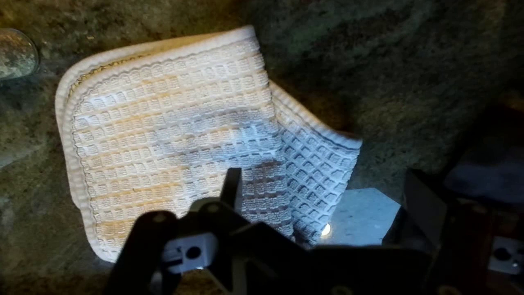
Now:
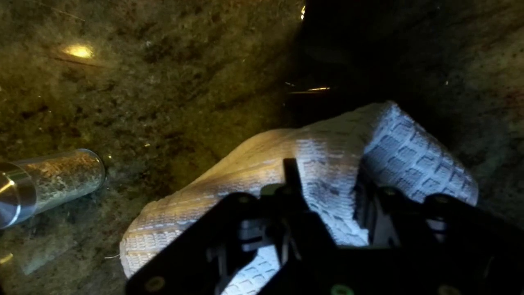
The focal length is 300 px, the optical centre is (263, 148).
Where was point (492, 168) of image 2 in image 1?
[416, 24]
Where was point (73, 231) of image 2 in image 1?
[21, 117]
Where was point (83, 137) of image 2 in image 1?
[6, 15]
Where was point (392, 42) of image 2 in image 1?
out of view
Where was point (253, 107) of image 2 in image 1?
out of view
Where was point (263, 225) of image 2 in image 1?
on the gripper
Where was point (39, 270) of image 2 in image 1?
[0, 157]
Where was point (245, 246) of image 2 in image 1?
on the gripper
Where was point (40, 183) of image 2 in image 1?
out of view
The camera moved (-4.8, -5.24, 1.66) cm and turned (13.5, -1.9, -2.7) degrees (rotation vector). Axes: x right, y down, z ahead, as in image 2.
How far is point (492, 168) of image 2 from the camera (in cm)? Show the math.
Match in image 1: (416, 24)
Lens distortion: small
Without the rotation = (416, 24) rotated by (-13.5, 1.9, 2.7) degrees = (422, 106)
Disparity in x = 422 − 492 = -70 px
Pixels from centre = 422 − 263 = 159 px
Depth = (focal length × move right − pixels from centre × move ahead) ÷ disparity = (300 × (-4.8) − 159 × 1.66) ÷ (-70) = (-1440 − 263.94) ÷ (-70) = -1703.94 ÷ (-70) = 24.3 cm
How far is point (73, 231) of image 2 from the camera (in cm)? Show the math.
Match in image 1: (21, 117)
Lens distortion: small
Without the rotation = (21, 117) rotated by (-13.5, 1.9, 2.7) degrees = (37, 177)
Disparity in y = 177 − 231 = -54 px
Pixels from centre = 177 − 148 = 29 px
Depth = (focal length × move down − pixels from centre × move ahead) ÷ disparity = (300 × (-5.24) − 29 × 1.66) ÷ (-54) = (-1572 − 48.14) ÷ (-54) = -1620.14 ÷ (-54) = 30.0 cm
